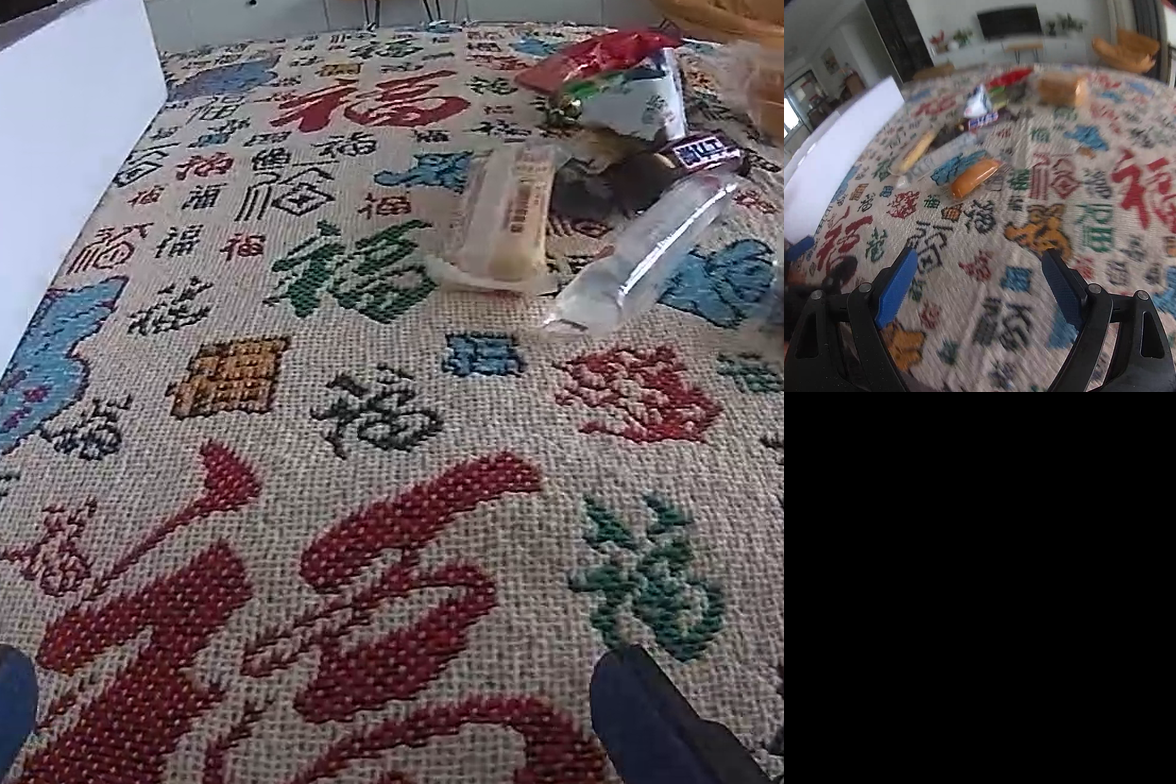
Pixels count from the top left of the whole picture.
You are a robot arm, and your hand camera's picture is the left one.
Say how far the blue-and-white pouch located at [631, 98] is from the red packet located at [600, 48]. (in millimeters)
approx. 154 millimeters
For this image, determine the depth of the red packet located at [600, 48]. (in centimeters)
approx. 38.4 centimeters
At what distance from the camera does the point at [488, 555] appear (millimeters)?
approx. 142 millimeters
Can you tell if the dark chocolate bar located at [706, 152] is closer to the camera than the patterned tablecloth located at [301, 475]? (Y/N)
N
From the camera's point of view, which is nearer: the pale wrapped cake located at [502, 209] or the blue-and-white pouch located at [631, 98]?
the pale wrapped cake
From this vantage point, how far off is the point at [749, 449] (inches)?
approx. 6.3 inches
